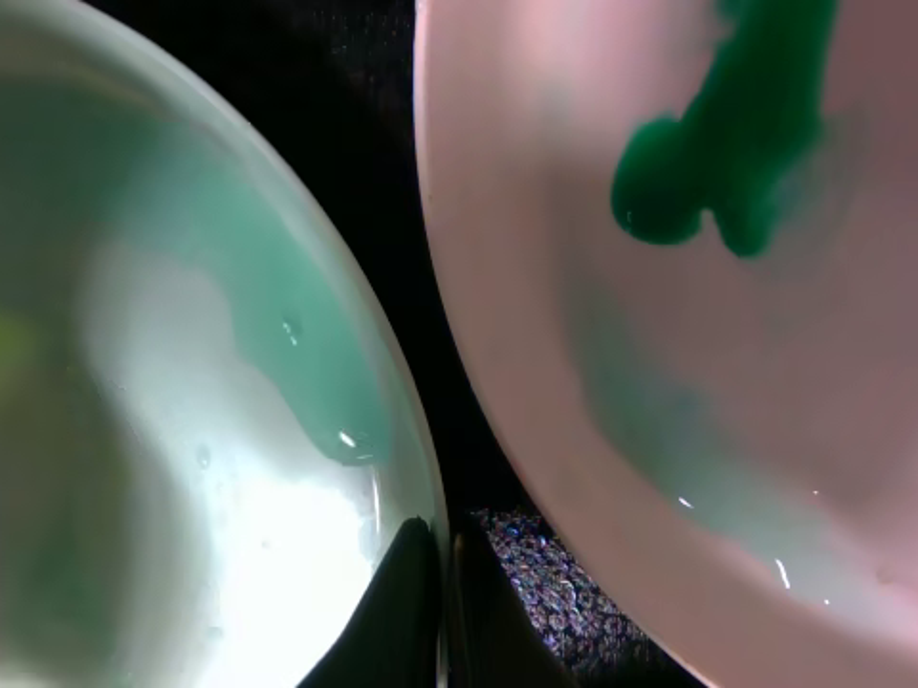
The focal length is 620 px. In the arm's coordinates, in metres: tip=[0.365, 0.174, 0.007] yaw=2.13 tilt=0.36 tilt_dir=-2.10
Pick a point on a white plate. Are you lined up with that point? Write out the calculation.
White plate: pixel (764, 409)
Spot straight below the gripper: (437, 542)
Offset right in the image ≈ 0.049 m
Offset up in the image ≈ 0.025 m
Image right, in the arm's axes = (cos(yaw), sin(yaw)) = (cos(2.13), sin(2.13)) = (-0.531, 0.848)
Image up, in the arm's axes = (-sin(yaw), cos(yaw)) = (-0.848, -0.531)
Move = offset right × image right + offset up × image up = 0.049 × (-0.531, 0.848) + 0.025 × (-0.848, -0.531) = (-0.047, 0.028) m
Target = tip + move = (0.365, 0.174) + (-0.047, 0.028) = (0.318, 0.202) m
Length of the move = √((-0.047)² + 0.028²) = 0.055 m
Lined up (within 0.02 m)? 0.055 ≥ 0.02, so no
